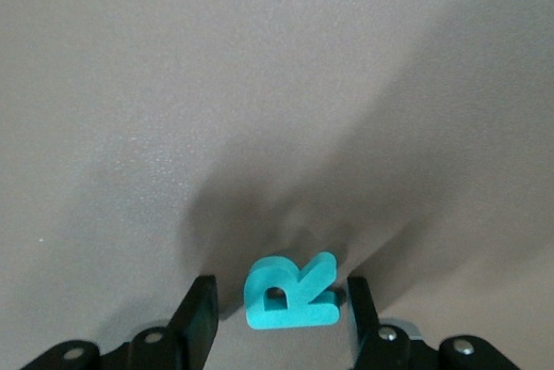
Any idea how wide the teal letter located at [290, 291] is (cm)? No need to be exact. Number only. 3
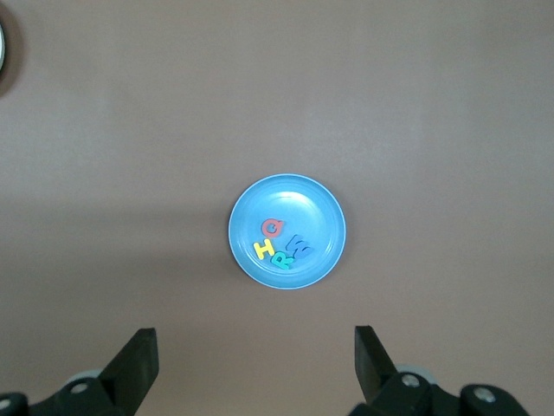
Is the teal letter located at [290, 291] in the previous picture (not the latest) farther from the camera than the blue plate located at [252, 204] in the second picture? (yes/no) no
